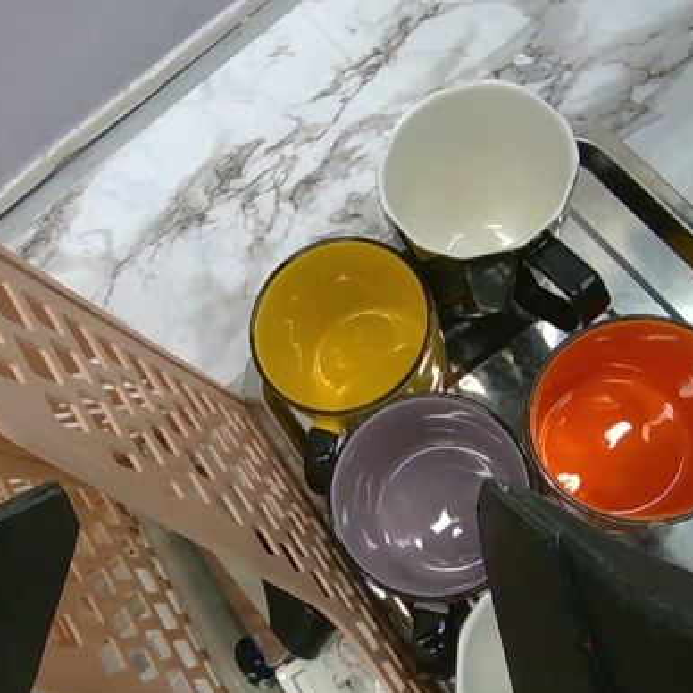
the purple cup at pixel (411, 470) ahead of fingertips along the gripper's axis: 13 cm
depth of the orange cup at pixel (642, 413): 35 cm
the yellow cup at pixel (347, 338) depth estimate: 41 cm
